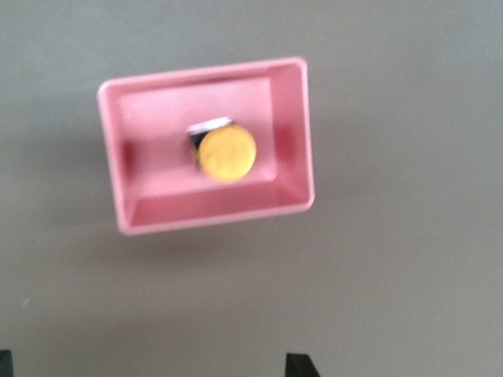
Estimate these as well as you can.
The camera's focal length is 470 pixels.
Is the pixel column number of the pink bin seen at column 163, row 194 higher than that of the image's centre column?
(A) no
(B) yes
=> A
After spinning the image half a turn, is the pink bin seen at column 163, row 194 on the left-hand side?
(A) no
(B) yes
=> A
